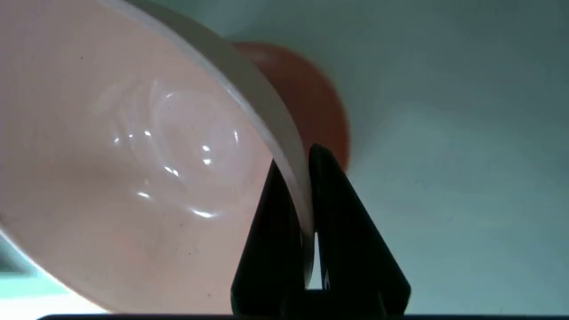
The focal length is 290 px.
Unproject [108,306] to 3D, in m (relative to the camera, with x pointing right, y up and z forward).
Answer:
(-0.084, -0.069, 0.139)

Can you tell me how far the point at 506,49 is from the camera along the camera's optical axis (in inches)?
6.38

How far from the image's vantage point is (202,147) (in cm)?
15.1

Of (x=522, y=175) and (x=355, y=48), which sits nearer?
(x=522, y=175)

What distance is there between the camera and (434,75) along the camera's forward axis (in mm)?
168

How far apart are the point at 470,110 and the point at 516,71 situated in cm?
3.3

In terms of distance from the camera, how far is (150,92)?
0.459 ft

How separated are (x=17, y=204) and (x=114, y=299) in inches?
2.46

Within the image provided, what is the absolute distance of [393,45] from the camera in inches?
7.08

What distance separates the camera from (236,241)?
151mm

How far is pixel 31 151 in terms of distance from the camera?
134 millimetres

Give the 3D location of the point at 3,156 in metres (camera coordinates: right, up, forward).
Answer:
(-0.124, 0.003, 0.127)

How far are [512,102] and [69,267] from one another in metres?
0.240

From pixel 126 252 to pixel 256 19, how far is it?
0.175 metres

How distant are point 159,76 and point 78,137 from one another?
5.4 cm

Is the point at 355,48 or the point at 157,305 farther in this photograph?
the point at 355,48

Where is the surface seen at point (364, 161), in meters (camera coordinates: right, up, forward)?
(0.048, 0.000, 0.173)

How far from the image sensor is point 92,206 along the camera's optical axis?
0.151 metres

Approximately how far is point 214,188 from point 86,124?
7.1 cm

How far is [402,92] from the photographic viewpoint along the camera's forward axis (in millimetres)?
170

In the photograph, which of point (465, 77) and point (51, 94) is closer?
point (51, 94)
